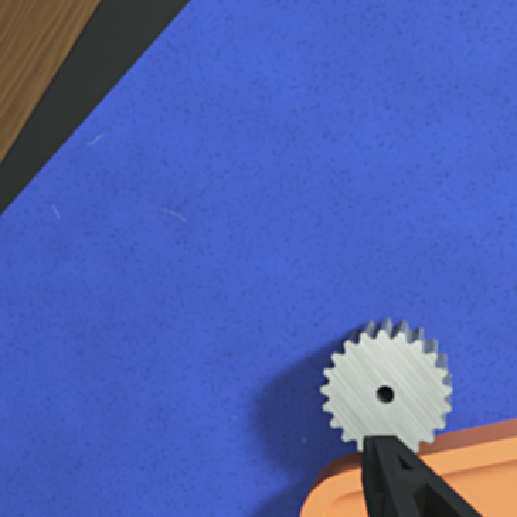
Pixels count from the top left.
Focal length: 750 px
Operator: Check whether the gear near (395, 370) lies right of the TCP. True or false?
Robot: True
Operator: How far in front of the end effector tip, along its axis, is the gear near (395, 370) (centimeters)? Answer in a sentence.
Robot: Projected onto the approach axis, the distance from the fingertips to the gear near (395, 370) comes to 8.8 centimeters.
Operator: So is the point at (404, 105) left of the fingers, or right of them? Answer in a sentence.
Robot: To center on the point at (404, 105), the arm must translate right.
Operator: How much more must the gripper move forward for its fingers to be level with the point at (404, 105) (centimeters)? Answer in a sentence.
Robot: Along where the gripper points, the separation between its tips and the point at (404, 105) is 13.3 centimeters.
